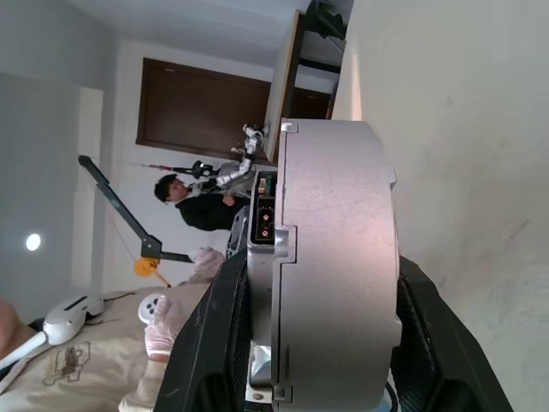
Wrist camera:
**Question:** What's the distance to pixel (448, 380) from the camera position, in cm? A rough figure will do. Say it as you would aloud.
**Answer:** six centimetres

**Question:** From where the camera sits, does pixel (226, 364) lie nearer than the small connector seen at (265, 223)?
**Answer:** yes

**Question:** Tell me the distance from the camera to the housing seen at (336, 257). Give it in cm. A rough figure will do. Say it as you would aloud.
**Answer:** seven centimetres

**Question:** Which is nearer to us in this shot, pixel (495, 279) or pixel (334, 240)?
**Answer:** pixel (334, 240)

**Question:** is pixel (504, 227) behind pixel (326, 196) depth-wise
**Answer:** yes

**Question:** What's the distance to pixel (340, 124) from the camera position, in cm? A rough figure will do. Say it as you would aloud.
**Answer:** nine centimetres

